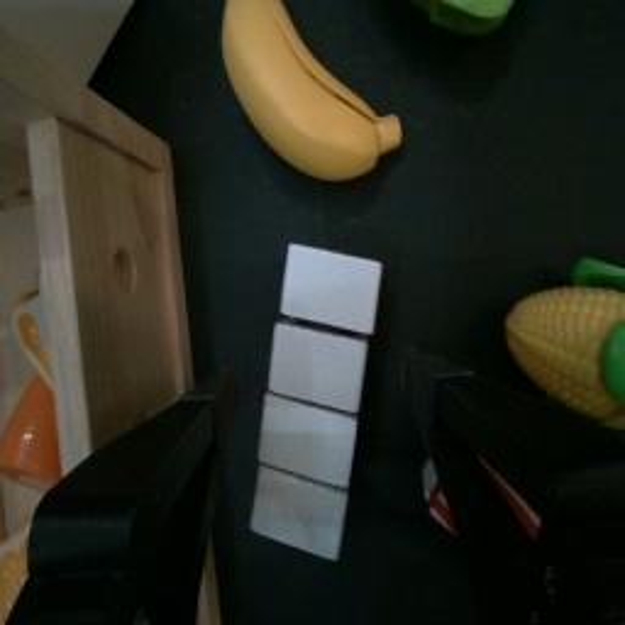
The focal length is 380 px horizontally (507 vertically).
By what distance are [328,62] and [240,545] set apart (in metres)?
0.185

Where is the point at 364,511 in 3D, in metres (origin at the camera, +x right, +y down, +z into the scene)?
(0.025, 0.072, 0.185)

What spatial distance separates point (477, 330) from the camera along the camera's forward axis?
0.174 metres

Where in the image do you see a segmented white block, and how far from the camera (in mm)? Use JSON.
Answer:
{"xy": [313, 401], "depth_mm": 166}

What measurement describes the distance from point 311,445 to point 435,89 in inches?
5.24

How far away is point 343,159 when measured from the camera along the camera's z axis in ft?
0.522

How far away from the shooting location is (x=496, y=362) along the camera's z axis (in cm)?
17.3

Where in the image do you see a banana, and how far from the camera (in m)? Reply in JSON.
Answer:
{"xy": [306, 93], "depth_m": 0.154}

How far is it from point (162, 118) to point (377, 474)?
0.171 m

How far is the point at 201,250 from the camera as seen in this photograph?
0.192 m

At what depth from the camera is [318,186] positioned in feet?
0.599

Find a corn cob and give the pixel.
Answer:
(577, 352)

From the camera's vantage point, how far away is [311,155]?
0.159 meters

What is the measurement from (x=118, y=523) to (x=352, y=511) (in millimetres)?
136

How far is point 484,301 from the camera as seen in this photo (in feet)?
0.569

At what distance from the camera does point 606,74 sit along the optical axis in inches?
6.45

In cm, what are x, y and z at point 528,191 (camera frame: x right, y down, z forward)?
(9.6, -4.1, 16.9)
